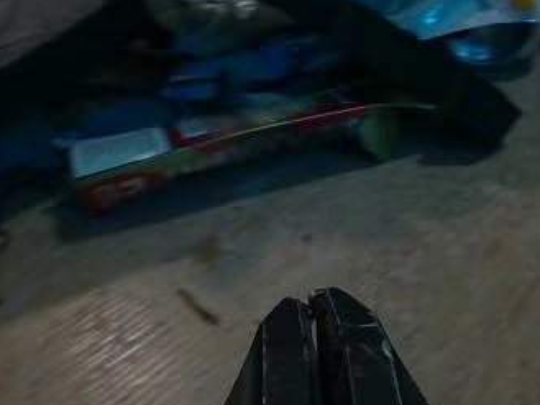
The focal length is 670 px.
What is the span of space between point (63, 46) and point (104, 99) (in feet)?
0.17

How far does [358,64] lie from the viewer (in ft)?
1.03

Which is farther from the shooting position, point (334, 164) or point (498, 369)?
point (334, 164)

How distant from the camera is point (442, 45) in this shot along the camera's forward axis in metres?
0.31

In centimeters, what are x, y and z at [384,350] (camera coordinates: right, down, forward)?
(1.5, 1.9, 8.7)

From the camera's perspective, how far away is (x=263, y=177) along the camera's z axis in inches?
12.45

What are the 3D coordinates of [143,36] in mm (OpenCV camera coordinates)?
(-59, -77, 316)

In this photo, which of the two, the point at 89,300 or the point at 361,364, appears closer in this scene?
the point at 361,364

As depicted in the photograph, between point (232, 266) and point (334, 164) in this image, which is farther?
point (334, 164)

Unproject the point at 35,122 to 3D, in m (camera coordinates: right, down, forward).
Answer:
(-0.110, -0.038, 0.317)

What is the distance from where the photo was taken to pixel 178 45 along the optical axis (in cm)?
33.5

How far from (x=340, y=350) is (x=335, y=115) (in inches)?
8.46

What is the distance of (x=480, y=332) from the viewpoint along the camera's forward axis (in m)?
0.22

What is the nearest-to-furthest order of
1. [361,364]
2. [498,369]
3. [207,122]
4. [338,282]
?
[361,364]
[498,369]
[338,282]
[207,122]

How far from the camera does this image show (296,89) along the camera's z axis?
13.19 inches

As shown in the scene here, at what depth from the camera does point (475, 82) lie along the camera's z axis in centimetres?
30.2

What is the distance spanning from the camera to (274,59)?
0.34 m

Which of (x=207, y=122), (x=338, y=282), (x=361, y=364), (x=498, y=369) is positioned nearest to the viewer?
(x=361, y=364)

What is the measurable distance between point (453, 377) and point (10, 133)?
0.23 m

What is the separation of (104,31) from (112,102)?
49 millimetres

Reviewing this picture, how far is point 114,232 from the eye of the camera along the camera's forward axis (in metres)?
0.30

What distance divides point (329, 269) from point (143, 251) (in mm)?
80

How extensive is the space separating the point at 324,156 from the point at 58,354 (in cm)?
15.3
